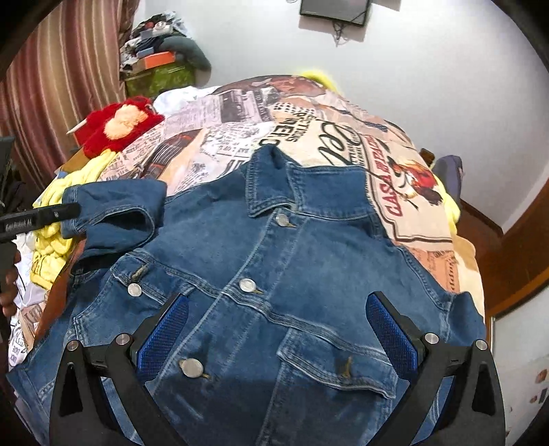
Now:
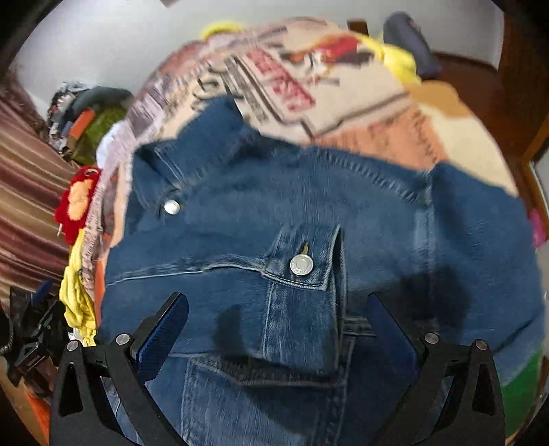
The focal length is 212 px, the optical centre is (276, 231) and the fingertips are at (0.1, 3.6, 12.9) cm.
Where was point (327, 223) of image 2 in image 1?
[394, 298]
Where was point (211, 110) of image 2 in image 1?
[353, 175]
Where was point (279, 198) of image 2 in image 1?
[372, 268]
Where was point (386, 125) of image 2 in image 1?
[436, 255]
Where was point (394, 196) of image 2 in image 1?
[431, 300]
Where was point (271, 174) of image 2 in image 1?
[374, 250]
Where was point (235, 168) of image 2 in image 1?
[351, 229]
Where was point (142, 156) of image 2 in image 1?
[272, 157]
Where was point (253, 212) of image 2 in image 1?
[356, 268]
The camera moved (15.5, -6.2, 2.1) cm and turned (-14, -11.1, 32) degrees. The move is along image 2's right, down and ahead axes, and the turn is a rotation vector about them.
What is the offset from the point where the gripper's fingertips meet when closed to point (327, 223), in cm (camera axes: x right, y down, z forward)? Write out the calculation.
Match in image 1: (394, 298)
Lens distortion: too large to triangulate
Depth ≈ 16.5 cm
Right of the camera = (x - centre x) · depth / focal length = (327 - 276) · 16.5 / 212 = 4.0 cm
Down from the camera = (y - centre y) · depth / focal length = (223 - 231) · 16.5 / 212 = -0.6 cm
Offset = (right, down, depth) - fingertips = (4.0, -0.6, 16.5) - (0.1, 3.6, 12.9) = (3.9, -4.2, 3.6) cm
Between the fingers? no
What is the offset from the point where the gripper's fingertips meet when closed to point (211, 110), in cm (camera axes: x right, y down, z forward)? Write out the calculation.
Match in image 1: (353, 175)
Lens distortion: too large to triangulate
Depth ≈ 20.6 cm
Right of the camera ≈ -7.5 cm
Down from the camera ≈ -14.0 cm
Offset = (right, down, depth) - fingertips = (-7.5, -14.0, 20.6) - (0.1, 3.6, 12.9) = (-7.6, -17.6, 7.7) cm
Between the fingers? no
